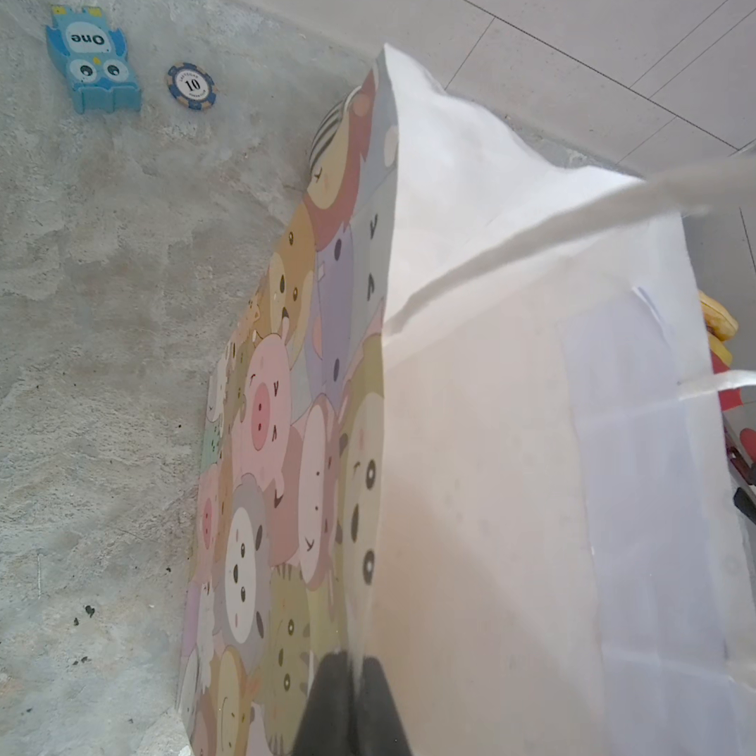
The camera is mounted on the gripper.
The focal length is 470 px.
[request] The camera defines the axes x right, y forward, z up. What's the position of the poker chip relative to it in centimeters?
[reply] -12.8, 39.4, 24.4
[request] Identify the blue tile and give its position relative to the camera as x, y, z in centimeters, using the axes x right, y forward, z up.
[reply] -18.5, 34.5, 23.1
